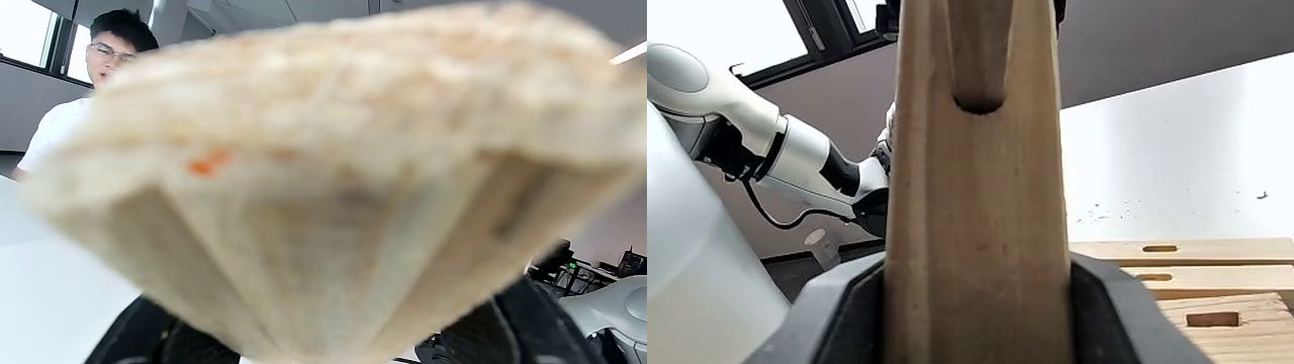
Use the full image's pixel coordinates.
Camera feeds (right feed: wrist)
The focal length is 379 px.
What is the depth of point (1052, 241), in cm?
8.6
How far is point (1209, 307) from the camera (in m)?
0.301
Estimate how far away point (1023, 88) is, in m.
0.097
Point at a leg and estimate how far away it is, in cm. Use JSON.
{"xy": [977, 229], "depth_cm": 8.6}
